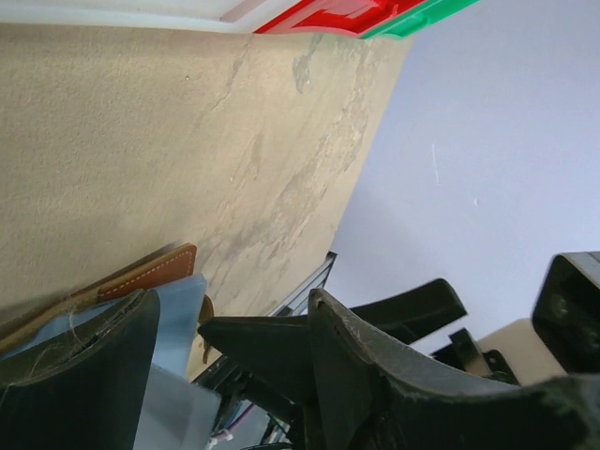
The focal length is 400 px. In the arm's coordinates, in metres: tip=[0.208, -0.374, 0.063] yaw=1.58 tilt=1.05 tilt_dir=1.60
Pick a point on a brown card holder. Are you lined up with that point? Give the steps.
Brown card holder: at (168, 267)
Going straight down, the gripper lands at: (120, 241)
Error right in the picture ≈ 0.013 m
Error up in the picture ≈ -0.025 m
Picture right, in the arm's axes = (cos(yaw), sin(yaw)) = (cos(1.58), sin(1.58)) = (-0.009, 1.000)
Picture up, in the arm's axes = (-sin(yaw), cos(yaw)) = (-1.000, -0.009)
Move = error right · picture right + error up · picture up = 0.013 · (-0.009, 1.000) + (-0.025) · (-1.000, -0.009) = (0.025, 0.013) m
Target = tip + move = (0.208, -0.374) + (0.025, 0.013) = (0.233, -0.361) m
Distance to move = √(0.025² + 0.013²) = 0.028 m
Lined up (within 0.02 m)? 0.028 ≥ 0.02, so no
